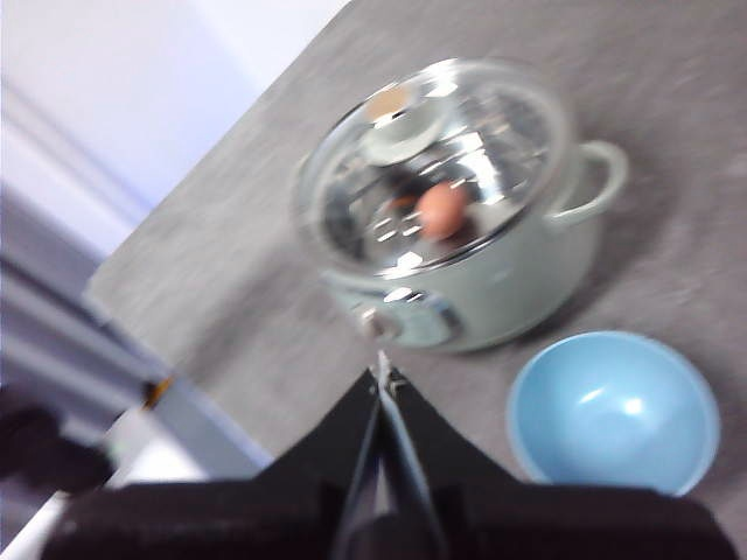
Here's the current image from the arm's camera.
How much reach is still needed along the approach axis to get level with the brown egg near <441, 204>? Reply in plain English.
The approach-axis offset between the TCP and the brown egg near <441, 204> is 33.7 centimetres.

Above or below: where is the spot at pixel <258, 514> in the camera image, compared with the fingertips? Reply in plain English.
The spot at pixel <258, 514> appears below the fingertips in the camera image.

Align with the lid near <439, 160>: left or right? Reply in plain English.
With the gripper as reference, the lid near <439, 160> sits to the right.

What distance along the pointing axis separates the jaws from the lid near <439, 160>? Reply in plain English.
Projected onto the approach axis, the distance from the fingertips to the lid near <439, 160> comes to 40.1 centimetres.

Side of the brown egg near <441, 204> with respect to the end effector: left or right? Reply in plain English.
In the photo, the brown egg near <441, 204> is found to the right of the gripper.

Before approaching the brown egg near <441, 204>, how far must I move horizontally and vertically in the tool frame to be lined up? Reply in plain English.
To center the brown egg near <441, 204> on the tool axis, the gripper moves 5.2 centimetres to the right and 3.4 centimetres down.

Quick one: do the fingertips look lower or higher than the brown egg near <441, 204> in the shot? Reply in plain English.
In the shot, the fingertips appear lower than the brown egg near <441, 204>.

